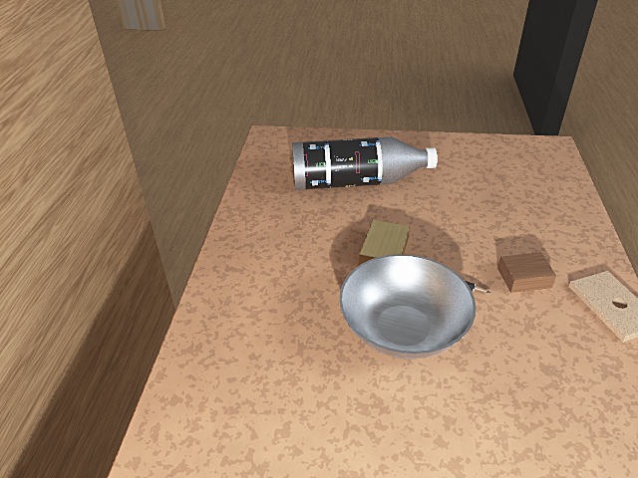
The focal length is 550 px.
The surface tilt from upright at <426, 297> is 50°.
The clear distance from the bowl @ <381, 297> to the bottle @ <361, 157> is 18.3 centimetres.
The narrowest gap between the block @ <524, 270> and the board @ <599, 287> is 2.1 centimetres.
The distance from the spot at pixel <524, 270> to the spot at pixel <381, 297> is 17.4 centimetres.
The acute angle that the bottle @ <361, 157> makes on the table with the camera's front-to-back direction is 87°.
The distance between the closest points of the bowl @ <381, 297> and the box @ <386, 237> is 2.4 centimetres.
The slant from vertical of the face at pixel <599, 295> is 90°.
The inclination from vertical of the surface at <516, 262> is 90°.
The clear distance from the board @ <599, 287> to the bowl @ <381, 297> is 14.6 centimetres.
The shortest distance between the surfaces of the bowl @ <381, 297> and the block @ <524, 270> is 7.4 centimetres.
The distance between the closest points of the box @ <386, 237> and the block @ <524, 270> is 11.6 centimetres.
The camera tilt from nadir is 50°.
